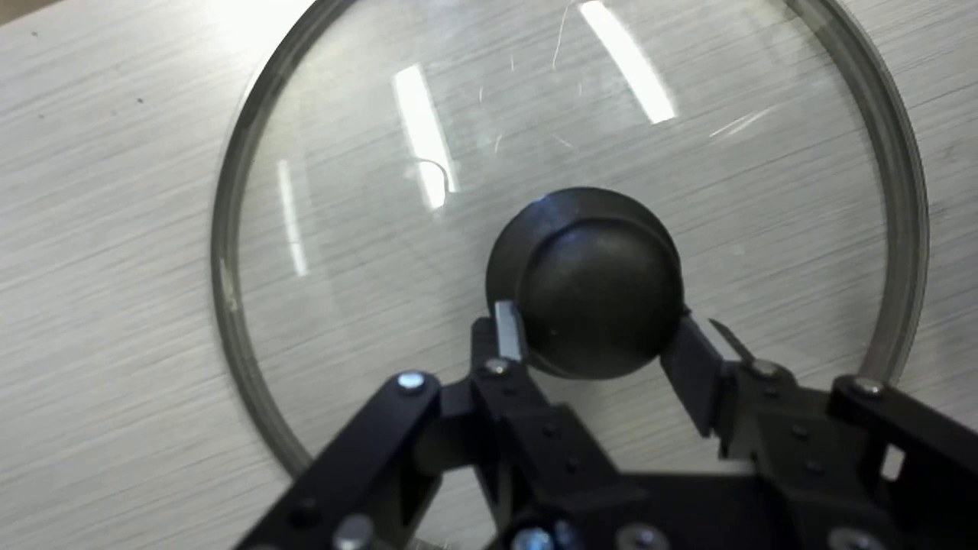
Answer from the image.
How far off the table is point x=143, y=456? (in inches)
~0.0in

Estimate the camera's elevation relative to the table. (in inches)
~7.8in

